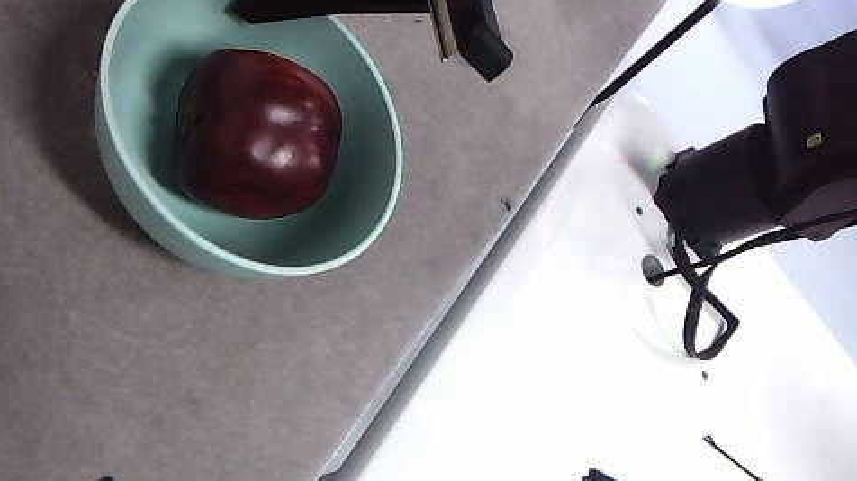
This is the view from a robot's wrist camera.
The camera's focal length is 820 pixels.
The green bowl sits 12.3 inches from the camera.
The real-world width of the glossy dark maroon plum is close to 2.4 inches.
